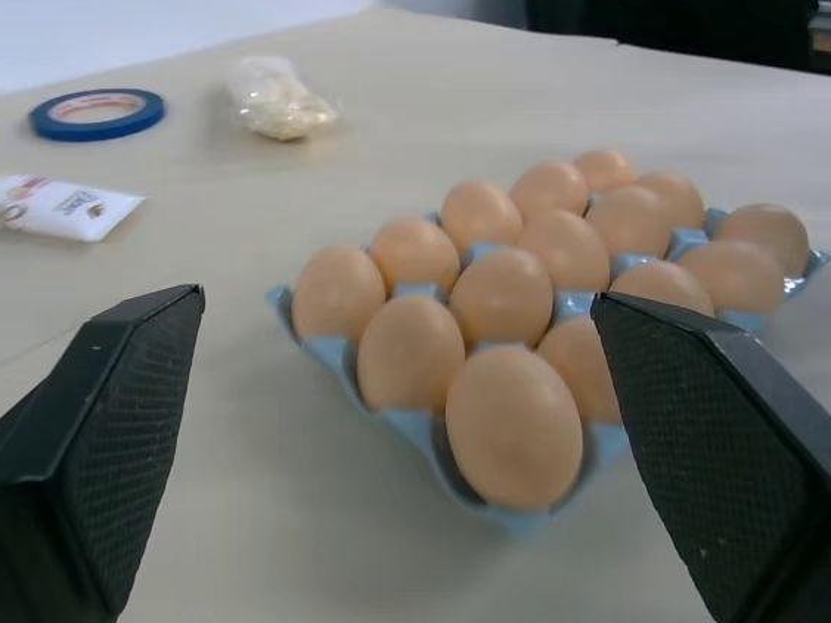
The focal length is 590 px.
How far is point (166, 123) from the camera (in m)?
0.526
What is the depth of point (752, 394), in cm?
6.4
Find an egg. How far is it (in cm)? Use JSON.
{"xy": [514, 424], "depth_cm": 17.3}
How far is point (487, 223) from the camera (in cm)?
27.7
